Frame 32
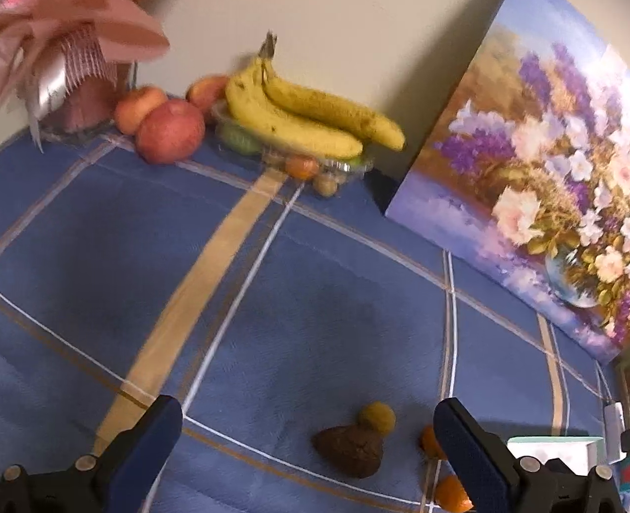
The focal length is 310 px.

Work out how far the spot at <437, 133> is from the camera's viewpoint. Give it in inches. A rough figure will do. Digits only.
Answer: 12
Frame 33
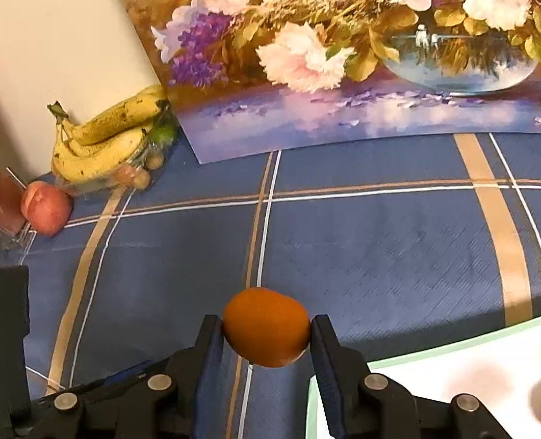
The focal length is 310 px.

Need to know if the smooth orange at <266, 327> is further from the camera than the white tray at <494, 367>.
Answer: No.
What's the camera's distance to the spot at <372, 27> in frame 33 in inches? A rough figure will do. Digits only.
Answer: 9
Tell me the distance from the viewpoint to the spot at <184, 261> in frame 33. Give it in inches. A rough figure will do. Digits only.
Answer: 11
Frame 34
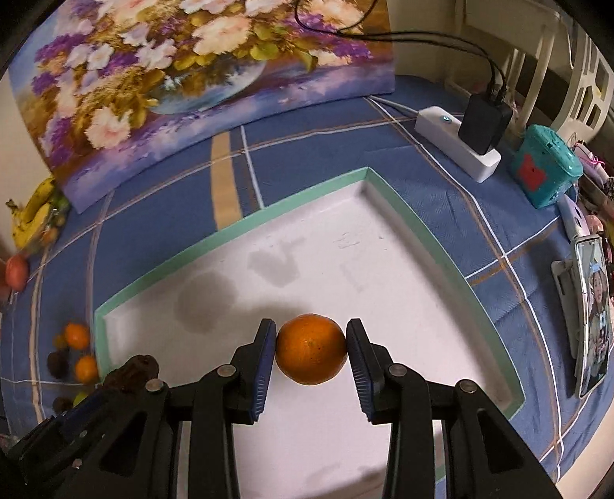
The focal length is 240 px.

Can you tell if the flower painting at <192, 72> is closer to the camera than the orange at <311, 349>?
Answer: No.
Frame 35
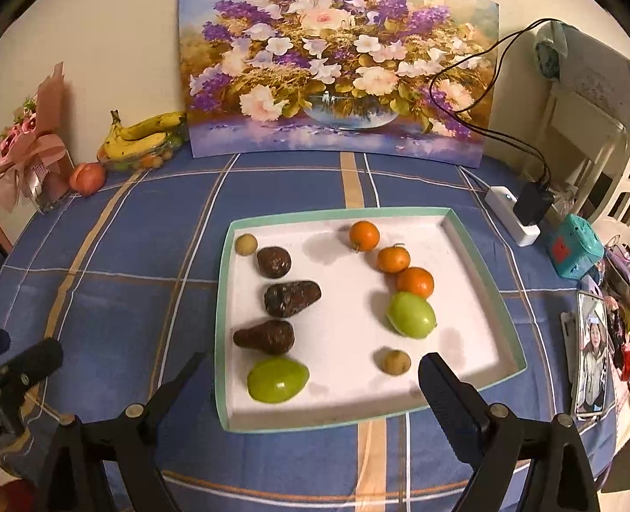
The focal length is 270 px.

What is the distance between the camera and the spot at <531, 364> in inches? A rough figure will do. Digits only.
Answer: 8
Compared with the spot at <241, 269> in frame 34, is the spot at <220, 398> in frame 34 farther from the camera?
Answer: No.
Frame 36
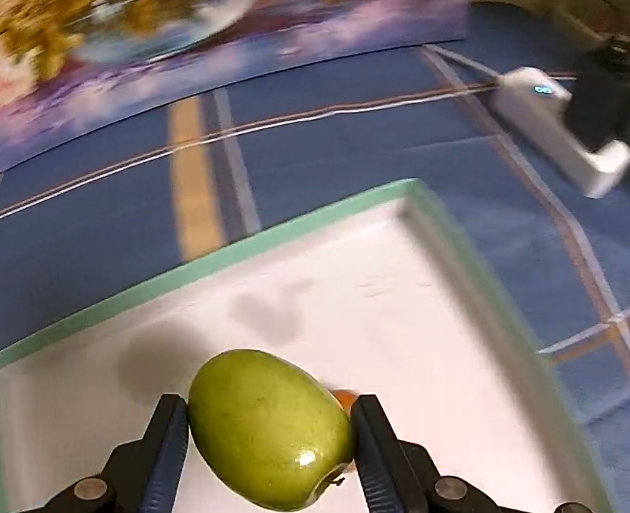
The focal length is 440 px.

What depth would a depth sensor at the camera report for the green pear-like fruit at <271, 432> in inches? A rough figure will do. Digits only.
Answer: 4
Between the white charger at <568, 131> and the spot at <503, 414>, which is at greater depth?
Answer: white charger at <568, 131>
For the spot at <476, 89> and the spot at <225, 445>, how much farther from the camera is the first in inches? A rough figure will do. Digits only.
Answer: 10
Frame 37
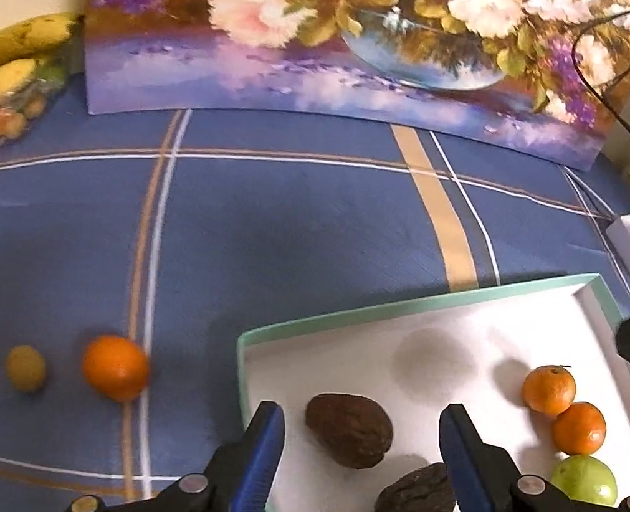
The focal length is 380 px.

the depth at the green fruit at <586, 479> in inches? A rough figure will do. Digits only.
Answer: 6
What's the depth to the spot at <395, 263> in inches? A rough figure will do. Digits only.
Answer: 10
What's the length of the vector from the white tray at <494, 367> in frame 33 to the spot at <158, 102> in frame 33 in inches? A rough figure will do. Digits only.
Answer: 16
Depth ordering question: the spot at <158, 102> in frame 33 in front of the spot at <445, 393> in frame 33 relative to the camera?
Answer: No.
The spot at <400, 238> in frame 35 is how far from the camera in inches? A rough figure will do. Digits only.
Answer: 13
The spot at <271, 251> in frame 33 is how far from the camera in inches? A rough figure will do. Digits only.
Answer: 10
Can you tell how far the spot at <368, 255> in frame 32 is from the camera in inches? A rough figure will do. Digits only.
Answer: 12
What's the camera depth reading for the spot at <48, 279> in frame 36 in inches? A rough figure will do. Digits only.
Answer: 11
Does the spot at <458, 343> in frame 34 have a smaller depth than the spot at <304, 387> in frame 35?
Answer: Yes.
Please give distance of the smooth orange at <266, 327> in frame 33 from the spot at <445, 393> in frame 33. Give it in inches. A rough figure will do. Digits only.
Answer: 6
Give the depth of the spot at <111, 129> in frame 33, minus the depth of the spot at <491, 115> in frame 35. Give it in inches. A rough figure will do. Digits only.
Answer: -4
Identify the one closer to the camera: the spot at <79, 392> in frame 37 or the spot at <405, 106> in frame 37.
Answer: spot at <79, 392> in frame 37
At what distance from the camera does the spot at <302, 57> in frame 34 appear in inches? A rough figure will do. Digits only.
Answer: 10
